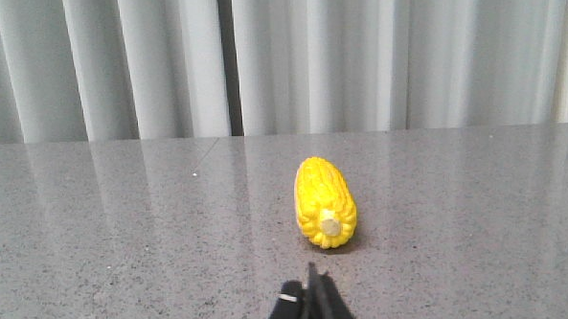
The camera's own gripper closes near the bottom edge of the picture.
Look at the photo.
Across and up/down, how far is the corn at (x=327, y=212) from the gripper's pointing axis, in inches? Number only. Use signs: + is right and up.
(0.6, -3.0)
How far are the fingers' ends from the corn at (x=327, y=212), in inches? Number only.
9.8
